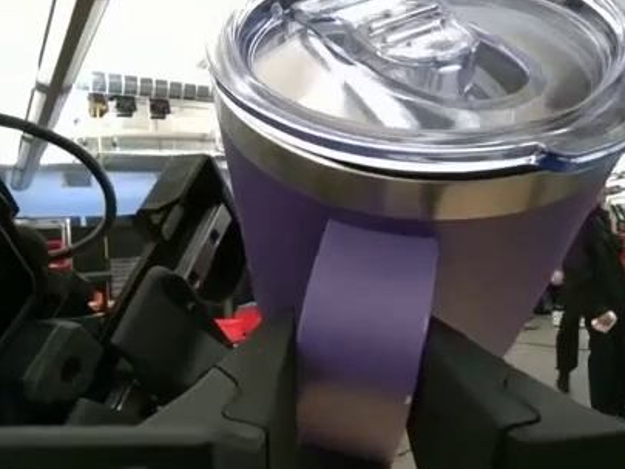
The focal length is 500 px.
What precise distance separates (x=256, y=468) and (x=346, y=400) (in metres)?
0.036

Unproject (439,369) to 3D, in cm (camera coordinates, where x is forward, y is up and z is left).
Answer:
(7.8, -2.1, -2.0)

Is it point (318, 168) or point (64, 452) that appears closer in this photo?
point (64, 452)

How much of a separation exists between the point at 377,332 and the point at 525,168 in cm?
3.6

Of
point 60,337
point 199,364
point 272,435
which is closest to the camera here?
point 272,435

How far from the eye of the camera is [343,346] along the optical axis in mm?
83

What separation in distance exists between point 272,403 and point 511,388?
0.032 meters

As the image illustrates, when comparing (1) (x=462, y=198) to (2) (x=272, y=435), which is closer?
(2) (x=272, y=435)

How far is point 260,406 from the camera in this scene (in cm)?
6.2

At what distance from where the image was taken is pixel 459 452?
7.1cm

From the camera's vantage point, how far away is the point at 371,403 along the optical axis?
88mm

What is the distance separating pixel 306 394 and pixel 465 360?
0.028 meters

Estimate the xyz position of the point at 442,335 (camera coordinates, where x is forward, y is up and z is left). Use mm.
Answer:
(87, -18, -22)

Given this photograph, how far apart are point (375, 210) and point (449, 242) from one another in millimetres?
15

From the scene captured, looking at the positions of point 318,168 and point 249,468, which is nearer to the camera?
point 249,468

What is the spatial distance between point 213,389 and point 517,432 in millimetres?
38

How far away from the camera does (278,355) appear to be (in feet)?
0.255

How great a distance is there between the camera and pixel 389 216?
0.281 ft

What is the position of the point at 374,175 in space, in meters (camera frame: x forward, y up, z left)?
(0.081, 0.010, -0.010)

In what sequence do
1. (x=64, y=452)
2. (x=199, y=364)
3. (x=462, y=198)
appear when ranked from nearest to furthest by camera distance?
(x=64, y=452) → (x=462, y=198) → (x=199, y=364)

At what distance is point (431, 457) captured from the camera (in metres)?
0.082

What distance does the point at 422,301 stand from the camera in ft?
0.275

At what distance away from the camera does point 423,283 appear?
0.085 meters
